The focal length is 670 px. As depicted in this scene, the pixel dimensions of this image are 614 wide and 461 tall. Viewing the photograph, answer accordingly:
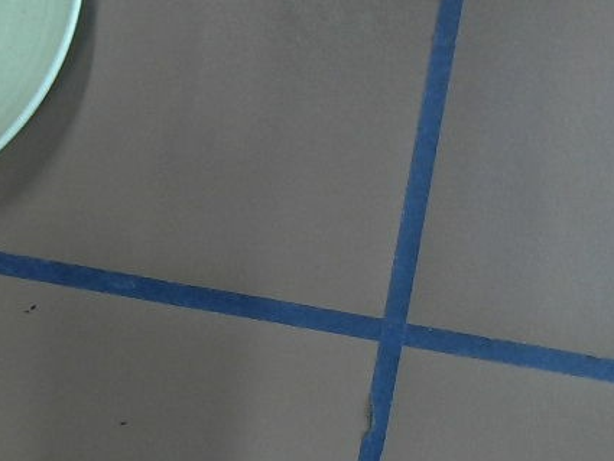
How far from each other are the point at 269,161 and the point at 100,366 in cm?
11.8

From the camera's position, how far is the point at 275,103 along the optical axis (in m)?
0.30

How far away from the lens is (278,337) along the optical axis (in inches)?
11.59

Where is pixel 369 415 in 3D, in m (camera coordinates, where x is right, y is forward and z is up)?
(0.027, 0.294, -0.082)

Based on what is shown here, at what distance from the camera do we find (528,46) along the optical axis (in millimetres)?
304

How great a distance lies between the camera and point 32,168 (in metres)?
0.29

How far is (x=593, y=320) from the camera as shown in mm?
300

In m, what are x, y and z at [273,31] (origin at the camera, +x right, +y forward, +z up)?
(-0.015, 0.300, 0.089)

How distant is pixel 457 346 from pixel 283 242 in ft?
0.29

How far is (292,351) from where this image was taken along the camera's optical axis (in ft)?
0.96

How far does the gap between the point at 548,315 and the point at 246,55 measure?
0.18 metres

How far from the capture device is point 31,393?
0.949ft

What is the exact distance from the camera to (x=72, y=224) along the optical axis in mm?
293

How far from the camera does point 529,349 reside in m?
0.30

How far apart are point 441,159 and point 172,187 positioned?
0.12 m

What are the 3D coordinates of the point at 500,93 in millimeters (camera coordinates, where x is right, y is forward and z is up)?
(85, 303, 61)

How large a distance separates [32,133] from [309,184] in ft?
0.41

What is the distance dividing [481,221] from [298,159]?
8.6 centimetres
